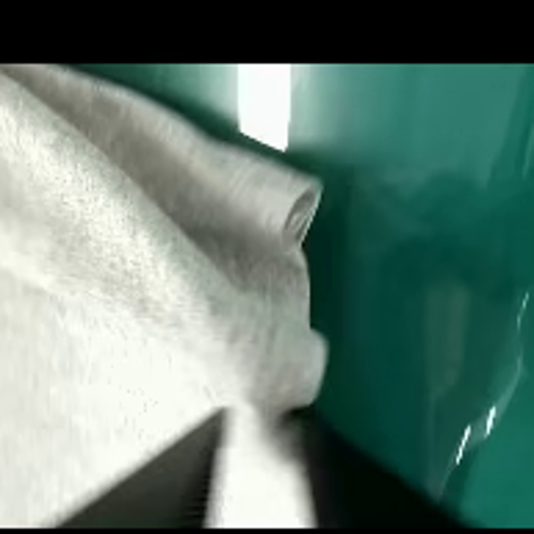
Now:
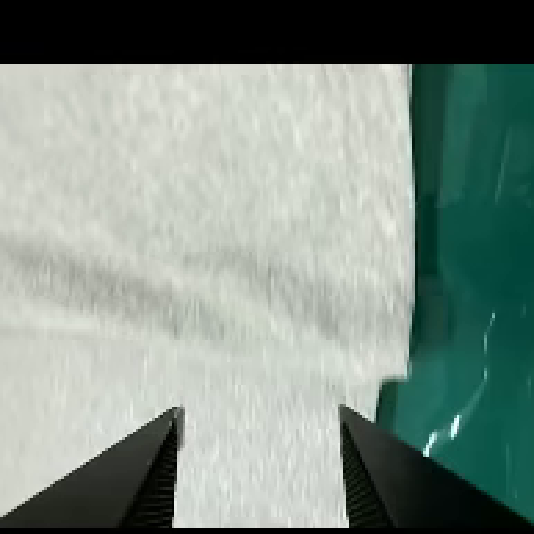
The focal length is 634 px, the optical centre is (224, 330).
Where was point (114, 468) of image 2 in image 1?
on the gripper
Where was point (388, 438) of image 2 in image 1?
on the gripper
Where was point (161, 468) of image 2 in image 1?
on the gripper
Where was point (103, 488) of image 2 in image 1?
on the gripper
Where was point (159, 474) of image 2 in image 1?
on the gripper
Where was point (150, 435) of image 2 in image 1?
on the gripper
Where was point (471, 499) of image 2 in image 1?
on the gripper
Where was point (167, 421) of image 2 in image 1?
on the gripper
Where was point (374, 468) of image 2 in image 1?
on the gripper
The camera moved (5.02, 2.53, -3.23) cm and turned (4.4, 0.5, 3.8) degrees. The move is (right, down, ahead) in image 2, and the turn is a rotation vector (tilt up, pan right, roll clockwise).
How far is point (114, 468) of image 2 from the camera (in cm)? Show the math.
Same point in image 1: it moves with the camera, so can't triangulate
Estimated depth ≈ 12.8 cm
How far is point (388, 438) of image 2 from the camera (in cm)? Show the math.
Same point in image 1: it moves with the camera, so can't triangulate
Estimated depth ≈ 14.1 cm
